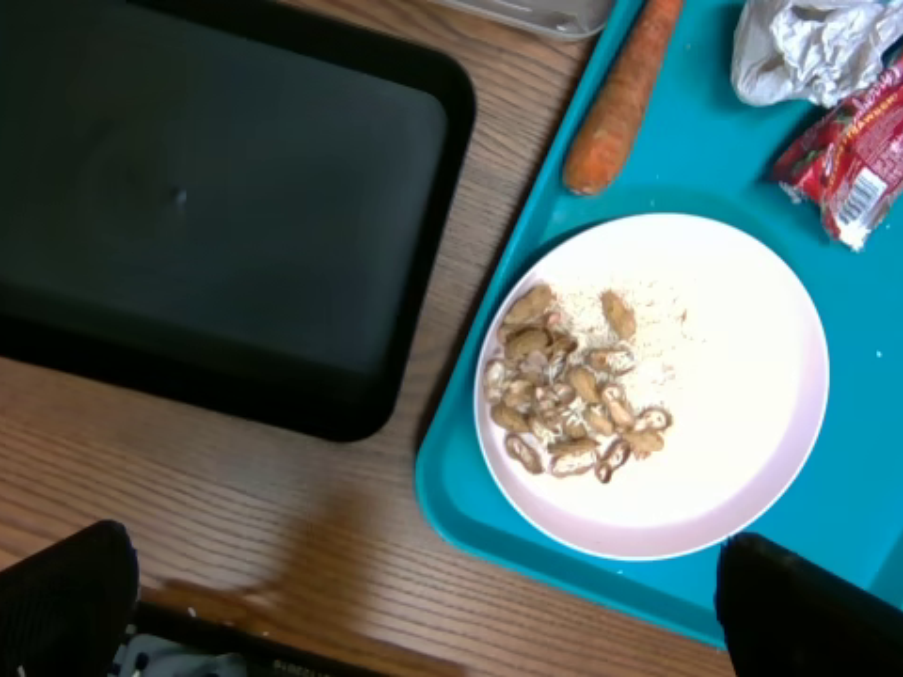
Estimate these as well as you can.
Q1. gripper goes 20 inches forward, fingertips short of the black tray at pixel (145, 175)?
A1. No.

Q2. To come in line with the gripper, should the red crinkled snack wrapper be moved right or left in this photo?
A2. Left.

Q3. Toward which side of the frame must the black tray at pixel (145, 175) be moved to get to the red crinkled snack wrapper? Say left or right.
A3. Right.

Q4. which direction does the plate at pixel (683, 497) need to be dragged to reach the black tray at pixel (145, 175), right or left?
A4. Left.

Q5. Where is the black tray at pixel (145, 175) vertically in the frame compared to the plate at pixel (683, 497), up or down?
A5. Up.

